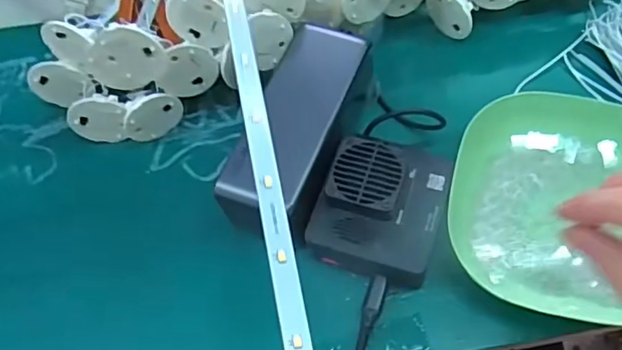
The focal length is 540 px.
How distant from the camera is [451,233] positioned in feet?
0.974

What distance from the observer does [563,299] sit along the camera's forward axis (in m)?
0.290

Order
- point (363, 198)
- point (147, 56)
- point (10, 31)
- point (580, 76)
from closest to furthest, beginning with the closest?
point (363, 198) < point (147, 56) < point (580, 76) < point (10, 31)

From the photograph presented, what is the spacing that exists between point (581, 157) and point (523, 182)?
44 millimetres

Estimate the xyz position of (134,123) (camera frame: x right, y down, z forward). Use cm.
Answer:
(-10.8, -3.1, 36.3)

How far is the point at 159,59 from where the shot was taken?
0.335 m

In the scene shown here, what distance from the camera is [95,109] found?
0.369m

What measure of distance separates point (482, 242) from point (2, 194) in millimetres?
313

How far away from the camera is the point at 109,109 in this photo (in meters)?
0.368

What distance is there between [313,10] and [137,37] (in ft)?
0.351

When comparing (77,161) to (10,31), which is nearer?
(77,161)

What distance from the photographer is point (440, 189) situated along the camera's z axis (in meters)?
0.307

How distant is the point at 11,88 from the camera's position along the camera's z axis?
42.6 cm

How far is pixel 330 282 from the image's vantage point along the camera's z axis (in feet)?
1.049

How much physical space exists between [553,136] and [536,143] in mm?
12

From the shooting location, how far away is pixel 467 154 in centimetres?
32.4

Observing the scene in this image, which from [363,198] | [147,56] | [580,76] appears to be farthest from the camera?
[580,76]

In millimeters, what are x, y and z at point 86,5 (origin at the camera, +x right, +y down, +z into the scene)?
(-164, -125, 444)

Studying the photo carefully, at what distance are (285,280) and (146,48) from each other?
0.610 ft

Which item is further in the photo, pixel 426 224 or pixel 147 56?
pixel 147 56

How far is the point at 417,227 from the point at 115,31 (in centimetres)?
20.0

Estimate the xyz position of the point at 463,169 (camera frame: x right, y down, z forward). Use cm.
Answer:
(9.4, -0.3, 32.2)

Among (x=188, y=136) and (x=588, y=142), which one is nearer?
(x=588, y=142)
